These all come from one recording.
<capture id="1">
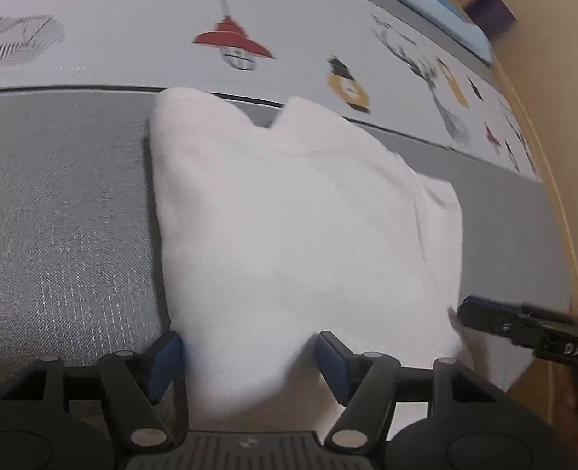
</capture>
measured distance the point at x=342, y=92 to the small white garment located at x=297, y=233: 21.5 centimeters
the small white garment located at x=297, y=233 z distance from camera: 17.6 centimeters
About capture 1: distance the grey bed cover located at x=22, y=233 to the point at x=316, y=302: 15.6 centimeters
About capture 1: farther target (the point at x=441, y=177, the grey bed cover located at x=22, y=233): the point at x=441, y=177
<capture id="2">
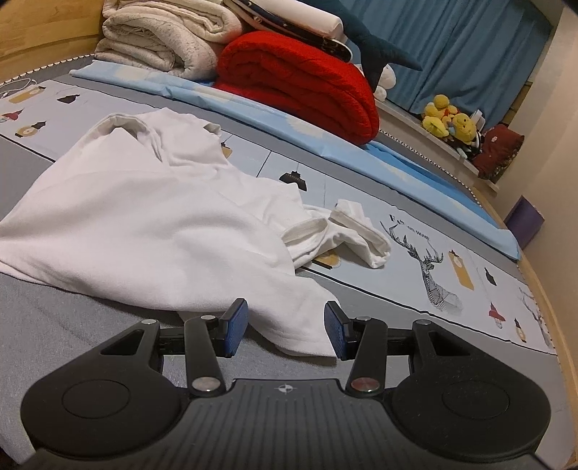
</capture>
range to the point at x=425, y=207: 72.6 centimeters
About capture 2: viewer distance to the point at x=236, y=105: 66.7 centimeters
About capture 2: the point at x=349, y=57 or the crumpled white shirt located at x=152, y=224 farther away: the point at x=349, y=57
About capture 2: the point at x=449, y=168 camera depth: 126.8 centimeters
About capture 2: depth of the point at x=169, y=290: 21.6 centimeters
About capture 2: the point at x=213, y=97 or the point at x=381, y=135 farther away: the point at x=381, y=135
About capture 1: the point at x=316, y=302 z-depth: 16.8 centimeters
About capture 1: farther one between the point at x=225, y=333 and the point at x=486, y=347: the point at x=486, y=347
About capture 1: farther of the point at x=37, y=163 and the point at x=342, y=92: the point at x=342, y=92
